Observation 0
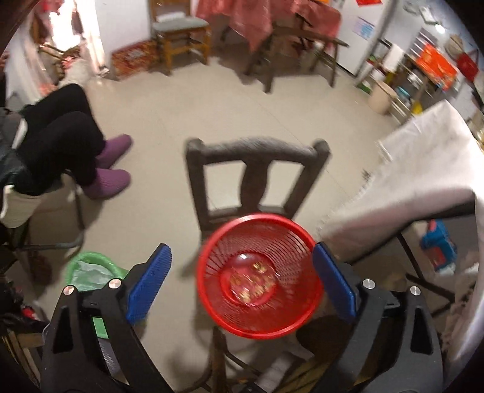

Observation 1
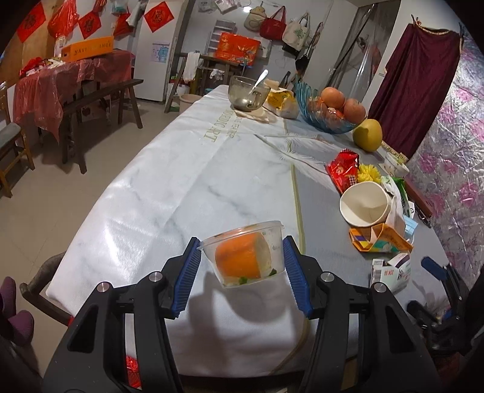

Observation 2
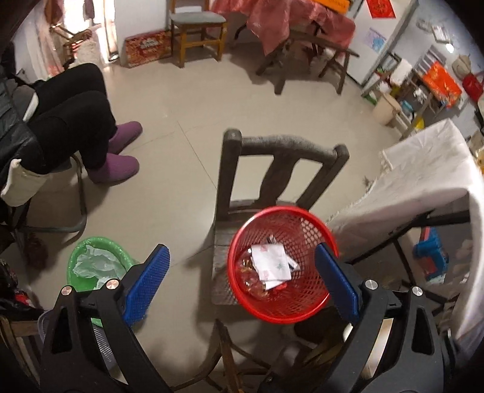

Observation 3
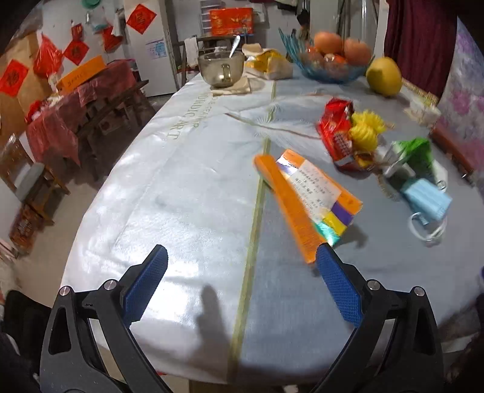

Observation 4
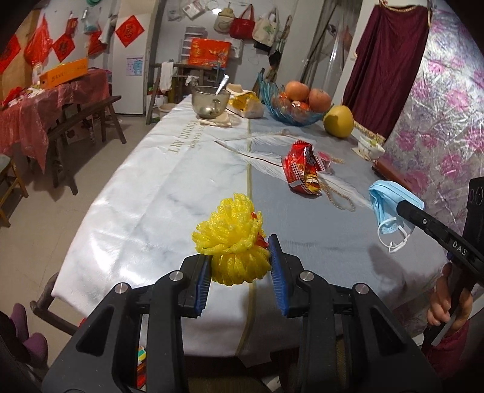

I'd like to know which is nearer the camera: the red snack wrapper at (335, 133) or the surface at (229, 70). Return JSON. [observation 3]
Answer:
{"answer": "red snack wrapper at (335, 133)"}
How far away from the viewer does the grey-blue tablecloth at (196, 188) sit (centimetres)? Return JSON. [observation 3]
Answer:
{"answer_cm": 19.5}
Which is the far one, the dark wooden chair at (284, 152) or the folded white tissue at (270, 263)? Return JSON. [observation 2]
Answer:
{"answer": "folded white tissue"}
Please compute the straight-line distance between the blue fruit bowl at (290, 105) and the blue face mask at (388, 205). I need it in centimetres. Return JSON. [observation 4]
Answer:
{"answer_cm": 46.9}
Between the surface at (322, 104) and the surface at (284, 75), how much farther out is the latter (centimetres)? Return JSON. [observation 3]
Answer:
{"answer_cm": 9.3}
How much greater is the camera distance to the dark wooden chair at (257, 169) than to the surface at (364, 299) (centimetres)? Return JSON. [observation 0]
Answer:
{"answer_cm": 26.7}
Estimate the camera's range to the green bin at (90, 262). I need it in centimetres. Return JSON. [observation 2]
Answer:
{"answer_cm": 36.8}
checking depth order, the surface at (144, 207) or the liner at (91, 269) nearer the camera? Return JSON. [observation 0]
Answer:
{"answer": "liner at (91, 269)"}
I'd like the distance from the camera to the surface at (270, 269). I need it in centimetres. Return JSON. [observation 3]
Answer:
{"answer_cm": 13.9}
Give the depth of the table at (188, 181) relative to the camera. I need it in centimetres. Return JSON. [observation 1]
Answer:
{"answer_cm": 20.4}
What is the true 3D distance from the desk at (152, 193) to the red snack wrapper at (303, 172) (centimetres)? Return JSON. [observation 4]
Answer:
{"answer_cm": 24.0}
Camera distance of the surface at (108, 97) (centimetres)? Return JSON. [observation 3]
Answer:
{"answer_cm": 110.1}
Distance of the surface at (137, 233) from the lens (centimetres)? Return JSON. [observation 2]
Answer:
{"answer_cm": 63.5}
